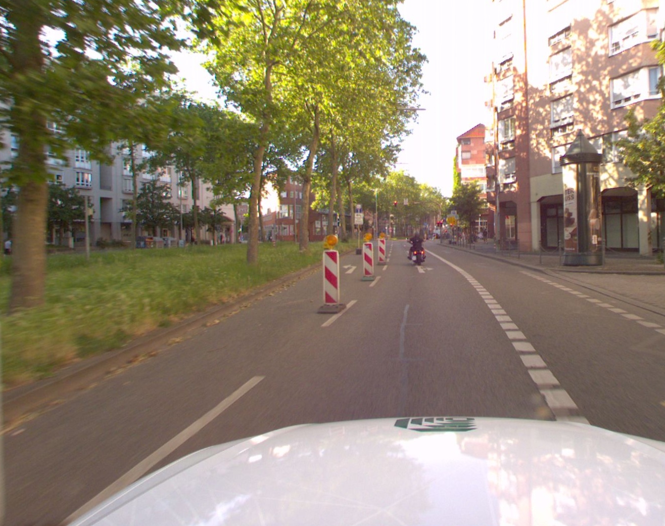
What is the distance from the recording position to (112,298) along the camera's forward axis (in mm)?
9025

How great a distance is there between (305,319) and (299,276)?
828 centimetres

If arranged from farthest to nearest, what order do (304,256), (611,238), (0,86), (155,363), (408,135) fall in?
(408,135)
(611,238)
(304,256)
(155,363)
(0,86)

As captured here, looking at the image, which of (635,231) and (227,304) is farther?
(635,231)

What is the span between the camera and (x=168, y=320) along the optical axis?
27.8 ft

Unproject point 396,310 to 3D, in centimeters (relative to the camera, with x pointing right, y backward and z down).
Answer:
(132, -972, 93)

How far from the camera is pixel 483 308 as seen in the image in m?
9.55

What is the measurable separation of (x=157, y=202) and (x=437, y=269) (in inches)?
2462

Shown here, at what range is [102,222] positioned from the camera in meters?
68.0

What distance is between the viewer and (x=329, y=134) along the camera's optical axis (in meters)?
35.6

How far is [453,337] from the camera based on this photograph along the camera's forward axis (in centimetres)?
711

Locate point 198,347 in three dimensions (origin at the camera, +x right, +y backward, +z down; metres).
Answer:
(-1.73, -7.28, 1.11)

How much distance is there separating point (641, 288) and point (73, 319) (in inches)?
473

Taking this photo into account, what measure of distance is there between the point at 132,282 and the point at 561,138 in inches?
933

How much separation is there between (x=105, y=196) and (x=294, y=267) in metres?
54.8

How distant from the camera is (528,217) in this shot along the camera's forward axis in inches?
1145

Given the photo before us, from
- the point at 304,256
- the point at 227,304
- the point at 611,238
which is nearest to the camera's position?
the point at 227,304

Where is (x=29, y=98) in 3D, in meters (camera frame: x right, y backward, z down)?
(-3.25, -6.07, -1.81)

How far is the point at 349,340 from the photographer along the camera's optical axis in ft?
23.9

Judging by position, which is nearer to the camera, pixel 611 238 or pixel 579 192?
pixel 579 192

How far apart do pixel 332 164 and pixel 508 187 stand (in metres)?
20.6

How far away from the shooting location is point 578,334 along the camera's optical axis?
6726mm

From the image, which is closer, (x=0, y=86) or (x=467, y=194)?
(x=0, y=86)
